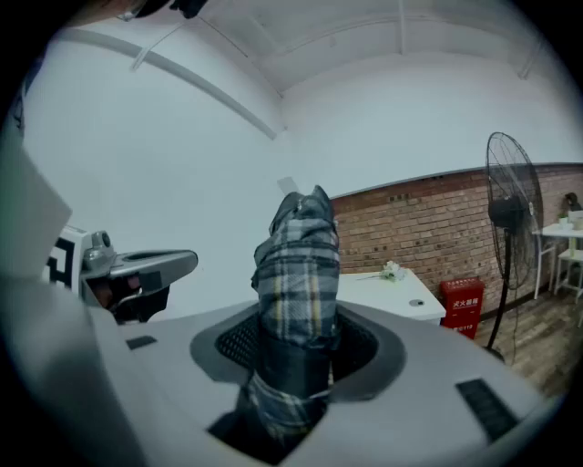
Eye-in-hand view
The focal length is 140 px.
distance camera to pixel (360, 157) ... 102.9 centimeters
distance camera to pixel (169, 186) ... 45.5 centimeters
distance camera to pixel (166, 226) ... 42.9 centimeters
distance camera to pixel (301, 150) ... 130.3 centimeters
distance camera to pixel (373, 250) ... 113.8 centimeters
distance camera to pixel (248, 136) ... 95.9 centimeters
